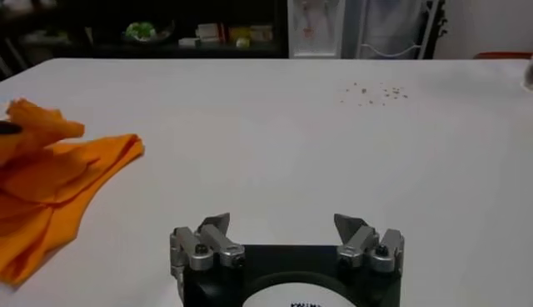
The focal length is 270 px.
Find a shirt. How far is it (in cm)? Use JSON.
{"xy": [57, 180], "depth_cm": 35.4}
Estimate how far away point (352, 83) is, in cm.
52.7
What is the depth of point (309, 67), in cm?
59.9
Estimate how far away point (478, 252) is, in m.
0.247
